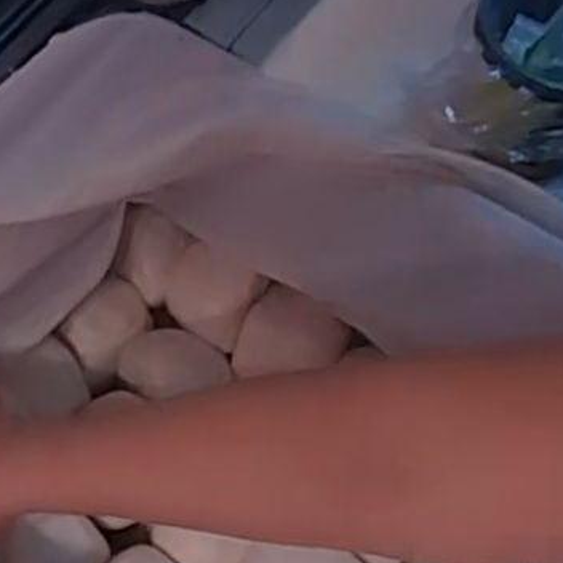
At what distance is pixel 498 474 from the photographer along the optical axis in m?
0.34

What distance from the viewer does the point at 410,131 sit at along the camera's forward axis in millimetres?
1564

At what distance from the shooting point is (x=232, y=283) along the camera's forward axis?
68.1 centimetres

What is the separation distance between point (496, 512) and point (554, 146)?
4.267 ft

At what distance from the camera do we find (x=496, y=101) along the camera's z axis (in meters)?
1.50

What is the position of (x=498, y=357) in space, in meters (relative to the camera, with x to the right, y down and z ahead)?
(0.076, 0.027, 0.335)

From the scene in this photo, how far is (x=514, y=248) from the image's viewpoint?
549 millimetres

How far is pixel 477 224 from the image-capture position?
1.802ft

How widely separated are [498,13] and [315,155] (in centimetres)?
113.6

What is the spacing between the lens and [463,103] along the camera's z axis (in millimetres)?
1485

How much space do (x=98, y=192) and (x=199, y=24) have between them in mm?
1691

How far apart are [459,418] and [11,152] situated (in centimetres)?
33.7

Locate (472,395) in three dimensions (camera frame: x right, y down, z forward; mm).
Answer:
(68, 41, 338)

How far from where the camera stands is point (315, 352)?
2.324ft

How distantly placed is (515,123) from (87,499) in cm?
123.4

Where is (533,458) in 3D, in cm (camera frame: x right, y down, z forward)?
(8.9, 6.3, 33.7)

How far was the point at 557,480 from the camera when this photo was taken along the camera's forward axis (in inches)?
13.23

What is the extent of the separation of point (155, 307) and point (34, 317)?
0.10 metres
